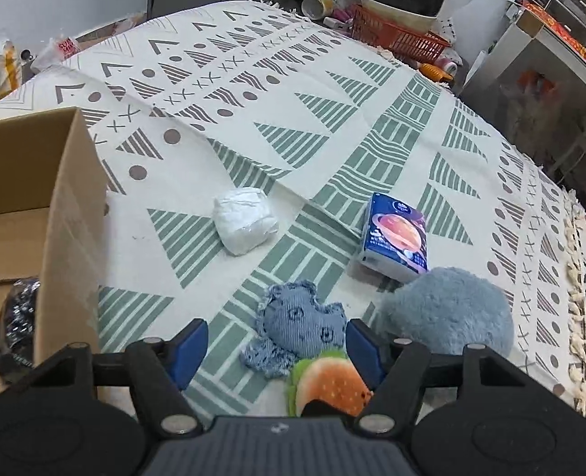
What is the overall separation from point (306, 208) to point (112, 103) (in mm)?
227

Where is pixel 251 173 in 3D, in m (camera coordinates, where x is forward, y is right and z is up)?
(0.270, -0.033, 0.052)

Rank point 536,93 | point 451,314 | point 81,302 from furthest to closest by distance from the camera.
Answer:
point 536,93 > point 451,314 > point 81,302

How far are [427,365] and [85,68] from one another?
0.458 meters

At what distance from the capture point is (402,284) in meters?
0.256

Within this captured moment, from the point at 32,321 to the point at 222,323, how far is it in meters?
0.118

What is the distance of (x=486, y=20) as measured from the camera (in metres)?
0.672

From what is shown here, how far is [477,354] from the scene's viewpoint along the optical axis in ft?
0.279

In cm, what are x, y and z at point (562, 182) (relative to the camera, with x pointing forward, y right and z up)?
(79.6, 84.5, 17.7)

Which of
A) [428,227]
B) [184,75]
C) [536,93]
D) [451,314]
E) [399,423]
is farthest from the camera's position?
[536,93]

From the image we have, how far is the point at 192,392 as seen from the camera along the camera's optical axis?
0.178m

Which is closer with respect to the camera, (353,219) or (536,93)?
(353,219)

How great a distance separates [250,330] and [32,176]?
196mm

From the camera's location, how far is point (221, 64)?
379mm

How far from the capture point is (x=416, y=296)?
0.604ft

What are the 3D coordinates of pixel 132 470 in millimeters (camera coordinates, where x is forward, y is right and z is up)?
(42, -27, -39)

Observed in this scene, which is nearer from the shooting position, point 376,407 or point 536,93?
point 376,407

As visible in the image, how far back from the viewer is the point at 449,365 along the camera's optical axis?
8.7cm

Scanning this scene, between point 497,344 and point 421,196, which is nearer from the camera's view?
point 497,344

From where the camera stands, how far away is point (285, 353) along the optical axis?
0.201 m

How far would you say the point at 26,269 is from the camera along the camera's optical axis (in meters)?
0.187

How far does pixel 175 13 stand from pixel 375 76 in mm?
336
